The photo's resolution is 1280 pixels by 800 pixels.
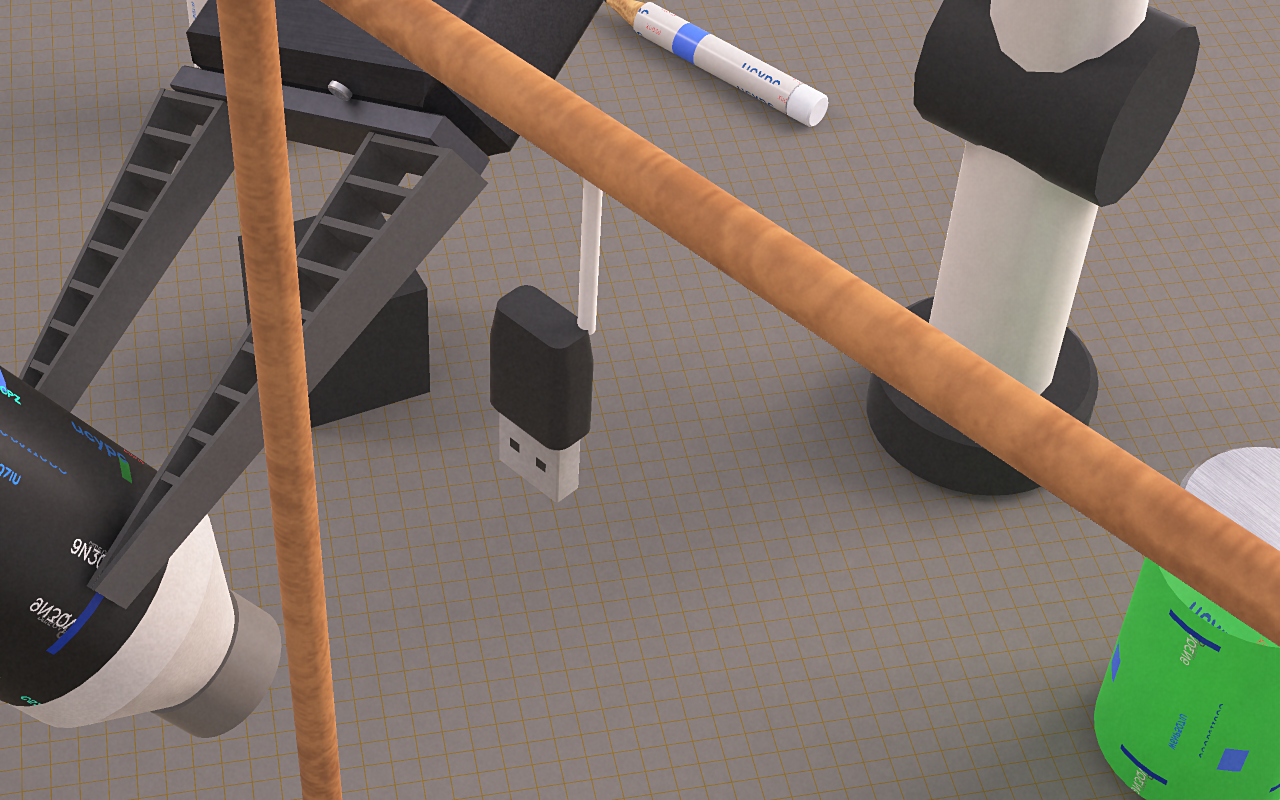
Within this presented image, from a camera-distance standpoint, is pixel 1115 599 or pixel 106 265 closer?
pixel 106 265

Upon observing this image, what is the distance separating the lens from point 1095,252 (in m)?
0.973

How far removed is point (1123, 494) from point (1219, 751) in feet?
1.752

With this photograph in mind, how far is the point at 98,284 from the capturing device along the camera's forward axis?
1.515 feet

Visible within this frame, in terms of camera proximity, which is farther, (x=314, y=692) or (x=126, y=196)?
(x=126, y=196)

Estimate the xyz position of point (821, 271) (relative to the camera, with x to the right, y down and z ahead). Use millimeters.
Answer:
(21, -15, 243)

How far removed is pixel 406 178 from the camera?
98.5 centimetres

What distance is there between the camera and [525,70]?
26.7 cm

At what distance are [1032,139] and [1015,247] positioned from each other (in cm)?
5.8

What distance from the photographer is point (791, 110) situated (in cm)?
102.1

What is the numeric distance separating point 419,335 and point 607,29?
274mm

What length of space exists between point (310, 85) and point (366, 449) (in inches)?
17.40

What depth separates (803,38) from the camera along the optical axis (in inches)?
42.41

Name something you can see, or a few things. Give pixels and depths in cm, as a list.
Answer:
- plug [540,388]: 28.8 cm

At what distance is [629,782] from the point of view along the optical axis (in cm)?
75.9

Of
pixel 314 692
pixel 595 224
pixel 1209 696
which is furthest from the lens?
pixel 1209 696

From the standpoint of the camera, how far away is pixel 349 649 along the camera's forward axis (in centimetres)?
79.4

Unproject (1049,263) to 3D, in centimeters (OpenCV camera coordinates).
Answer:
(15.3, -5.1, 79.7)
